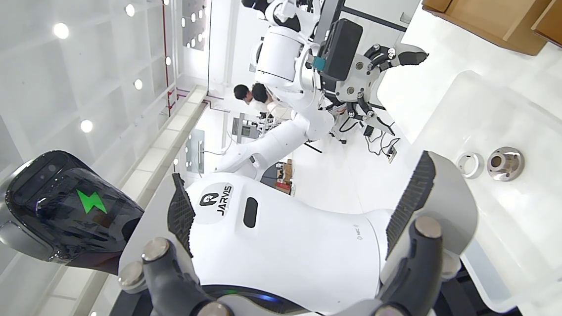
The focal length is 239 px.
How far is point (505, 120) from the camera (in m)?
0.380
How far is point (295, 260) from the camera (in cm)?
41.1
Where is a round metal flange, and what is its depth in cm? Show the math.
Position in the image: (505, 163)
Edge pixels: (505, 146), (505, 181)
Size in the image = 181 - 146 = 35 px
Actual size ≈ 5.5 cm
Depth = focal length * actual size / size in the image = 239 * 5.5 / 35 = 37.6 cm
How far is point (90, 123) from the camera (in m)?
3.616
